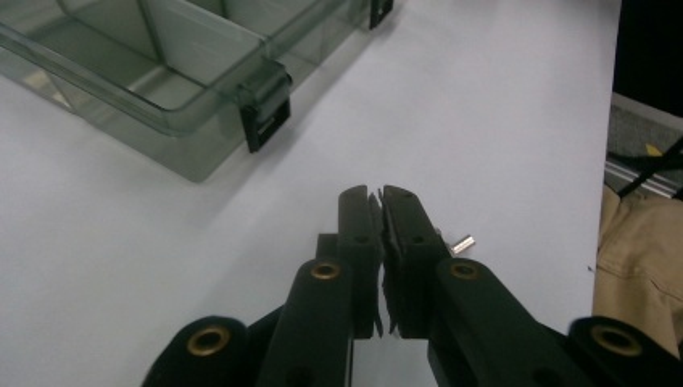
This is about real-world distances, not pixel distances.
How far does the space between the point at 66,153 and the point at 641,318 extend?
0.339 meters

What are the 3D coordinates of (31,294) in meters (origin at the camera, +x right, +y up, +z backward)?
(-0.099, -0.032, -0.110)

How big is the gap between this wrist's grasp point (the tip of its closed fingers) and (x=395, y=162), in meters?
0.056

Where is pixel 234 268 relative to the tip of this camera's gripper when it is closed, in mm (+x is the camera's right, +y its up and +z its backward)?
(-48, -19, -11)

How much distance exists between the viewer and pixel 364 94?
0.606 feet

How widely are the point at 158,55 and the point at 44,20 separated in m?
0.066

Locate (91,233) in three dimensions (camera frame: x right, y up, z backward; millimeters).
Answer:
(-90, -14, -124)

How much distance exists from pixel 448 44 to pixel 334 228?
15.4cm

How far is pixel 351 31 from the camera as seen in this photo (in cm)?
20.8

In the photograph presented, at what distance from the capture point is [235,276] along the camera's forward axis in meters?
0.123

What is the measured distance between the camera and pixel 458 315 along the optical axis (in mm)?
60

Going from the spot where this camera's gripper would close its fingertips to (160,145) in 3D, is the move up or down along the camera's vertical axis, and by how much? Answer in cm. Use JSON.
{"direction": "up", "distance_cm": 2.5}

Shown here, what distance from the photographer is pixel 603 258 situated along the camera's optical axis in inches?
10.47

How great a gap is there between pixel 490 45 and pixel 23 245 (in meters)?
0.260

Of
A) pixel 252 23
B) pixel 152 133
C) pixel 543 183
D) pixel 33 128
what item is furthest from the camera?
pixel 252 23

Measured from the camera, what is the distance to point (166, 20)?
0.485 ft

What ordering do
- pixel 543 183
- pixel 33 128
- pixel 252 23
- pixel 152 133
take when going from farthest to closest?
1. pixel 252 23
2. pixel 543 183
3. pixel 33 128
4. pixel 152 133

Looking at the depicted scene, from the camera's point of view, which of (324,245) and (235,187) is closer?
(324,245)

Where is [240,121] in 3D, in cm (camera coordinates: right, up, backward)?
(-4.1, 2.9, -14.1)

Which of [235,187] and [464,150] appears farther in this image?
[464,150]

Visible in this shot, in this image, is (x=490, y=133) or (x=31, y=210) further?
(x=490, y=133)

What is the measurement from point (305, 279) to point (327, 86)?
13.8cm

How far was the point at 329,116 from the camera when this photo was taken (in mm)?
172

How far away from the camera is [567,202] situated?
0.541 ft

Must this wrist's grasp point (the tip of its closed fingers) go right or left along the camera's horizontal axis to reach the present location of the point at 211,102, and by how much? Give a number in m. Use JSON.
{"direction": "left", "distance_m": 0.053}

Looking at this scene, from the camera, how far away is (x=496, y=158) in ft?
0.568

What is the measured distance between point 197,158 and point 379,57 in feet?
0.412
